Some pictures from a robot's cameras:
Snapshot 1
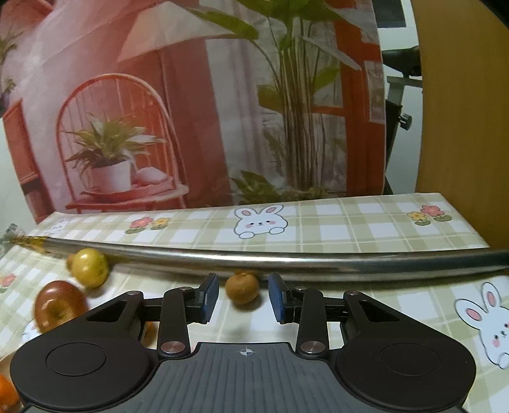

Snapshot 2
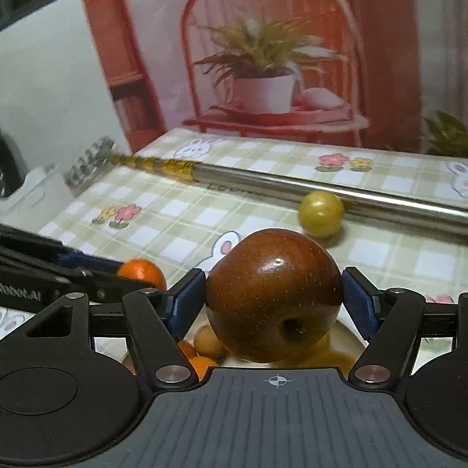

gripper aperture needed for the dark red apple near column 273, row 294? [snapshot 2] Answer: About 57 millimetres, judging by the image.
